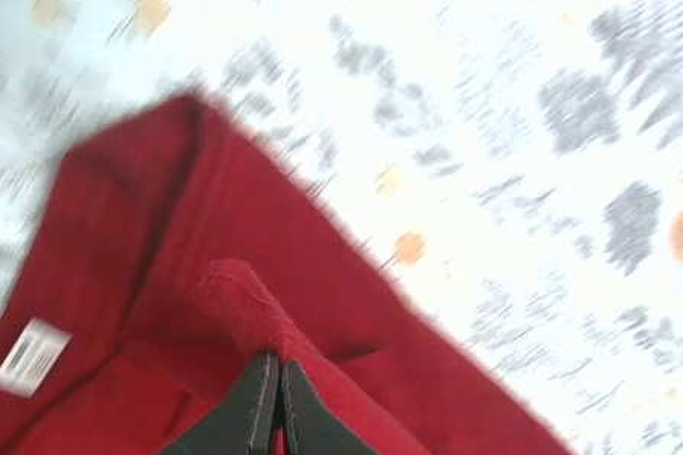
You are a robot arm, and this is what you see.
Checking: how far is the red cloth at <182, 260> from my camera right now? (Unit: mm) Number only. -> 254
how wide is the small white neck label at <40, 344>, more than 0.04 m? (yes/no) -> no
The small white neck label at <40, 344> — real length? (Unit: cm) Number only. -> 3.1
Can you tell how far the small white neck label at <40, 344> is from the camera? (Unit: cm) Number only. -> 24.5
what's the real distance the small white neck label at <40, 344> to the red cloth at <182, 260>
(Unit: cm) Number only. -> 6.7
